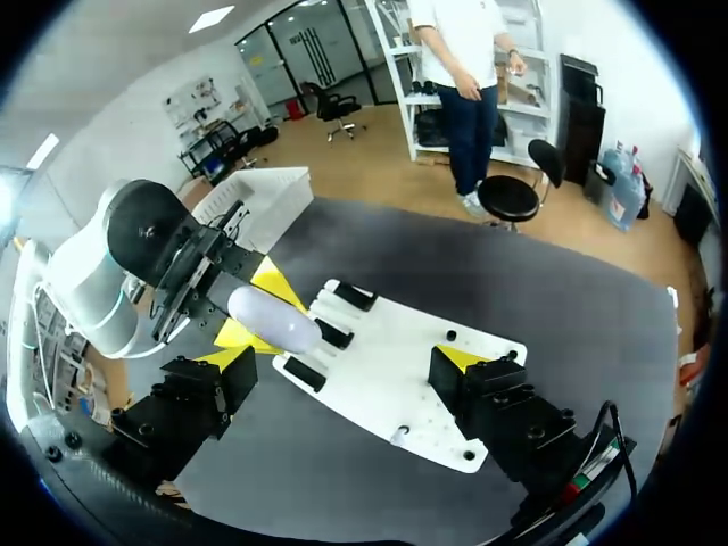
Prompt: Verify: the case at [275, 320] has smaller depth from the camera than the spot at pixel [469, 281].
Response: Yes.

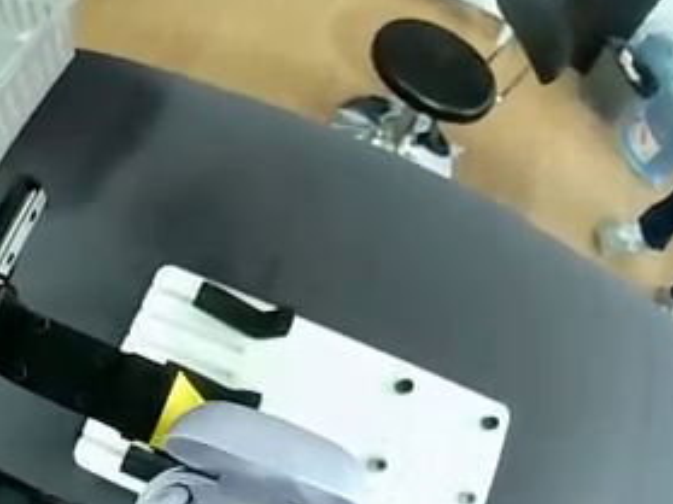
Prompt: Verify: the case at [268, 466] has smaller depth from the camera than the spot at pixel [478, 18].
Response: Yes.

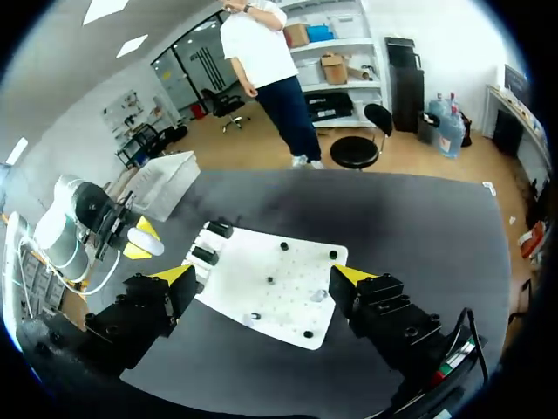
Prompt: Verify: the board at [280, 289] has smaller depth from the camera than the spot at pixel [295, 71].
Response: Yes.

